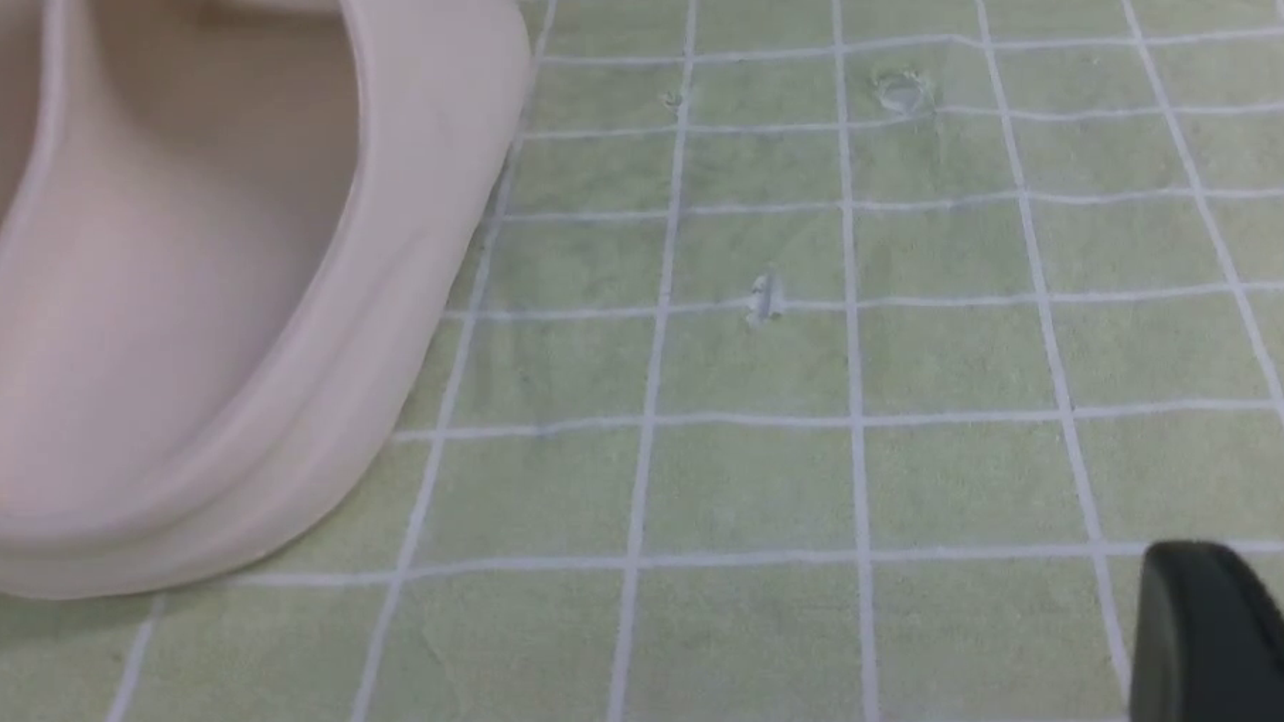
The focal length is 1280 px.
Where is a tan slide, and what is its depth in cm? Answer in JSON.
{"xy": [290, 71], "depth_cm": 40.2}
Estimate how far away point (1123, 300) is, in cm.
36.3
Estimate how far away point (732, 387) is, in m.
0.34
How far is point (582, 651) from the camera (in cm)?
28.8
